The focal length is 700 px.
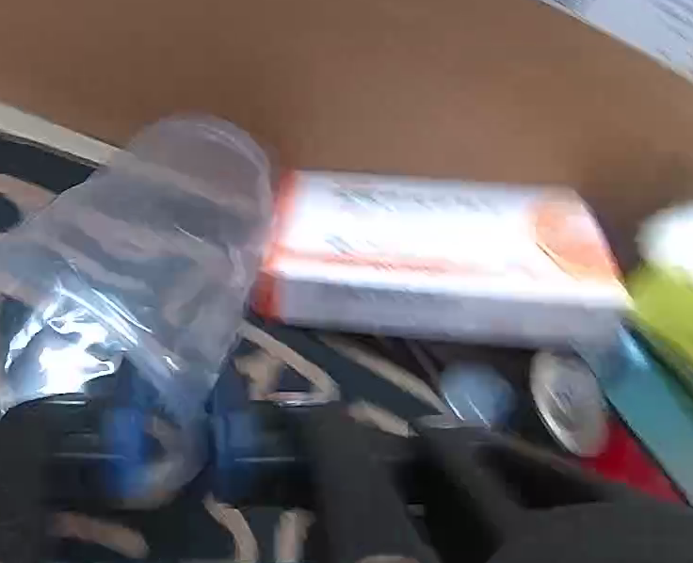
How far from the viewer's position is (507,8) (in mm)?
217

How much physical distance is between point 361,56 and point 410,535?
18.2cm

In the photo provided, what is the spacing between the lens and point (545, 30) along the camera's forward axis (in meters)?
0.223

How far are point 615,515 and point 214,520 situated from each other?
4.56 inches

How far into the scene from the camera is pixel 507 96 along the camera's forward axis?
237 millimetres

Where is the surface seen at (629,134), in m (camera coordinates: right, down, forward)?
(0.109, -0.052, 0.249)

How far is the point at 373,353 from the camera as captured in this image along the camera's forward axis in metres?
0.236

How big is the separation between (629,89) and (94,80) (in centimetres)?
19.3

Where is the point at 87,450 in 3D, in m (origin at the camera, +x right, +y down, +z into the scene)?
(-0.036, 0.025, 0.095)

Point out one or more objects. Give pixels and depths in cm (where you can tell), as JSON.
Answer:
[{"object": "clear plastic bottle", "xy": [96, 290]}, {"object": "white-and-orange packet", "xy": [435, 262], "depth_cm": 22.5}, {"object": "can", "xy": [567, 403]}]

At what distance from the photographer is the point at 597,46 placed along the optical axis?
0.745 feet

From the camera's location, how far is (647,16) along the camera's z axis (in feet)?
0.722

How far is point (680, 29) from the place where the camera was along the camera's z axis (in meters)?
0.222

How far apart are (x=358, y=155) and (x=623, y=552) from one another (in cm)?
19.8

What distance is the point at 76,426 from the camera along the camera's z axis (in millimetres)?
99
